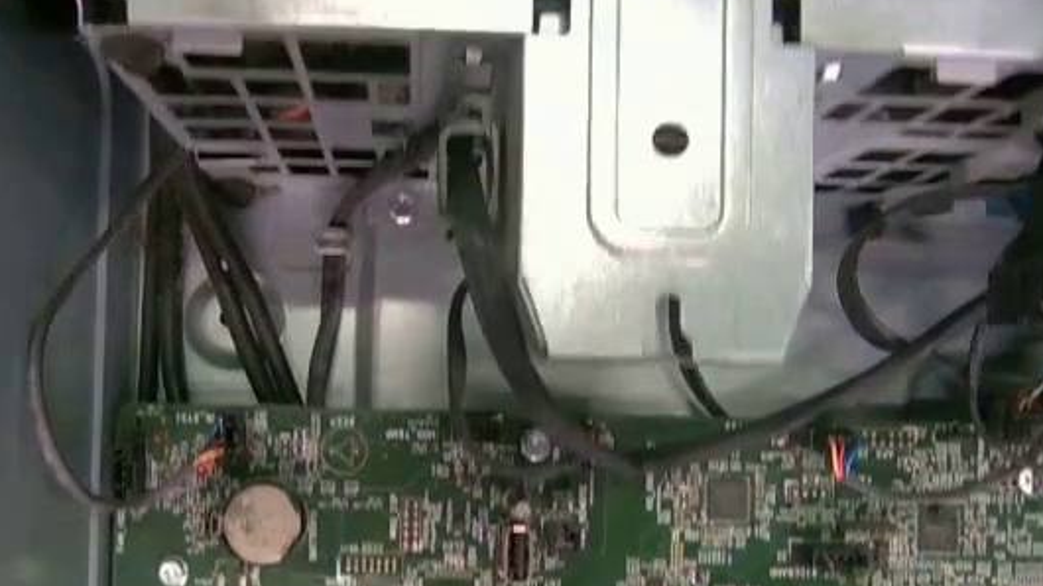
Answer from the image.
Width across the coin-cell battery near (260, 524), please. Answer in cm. The coin-cell battery near (260, 524) measures 2.0 cm across.
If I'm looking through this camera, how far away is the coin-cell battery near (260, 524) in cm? The depth of the coin-cell battery near (260, 524) is 20.2 cm.
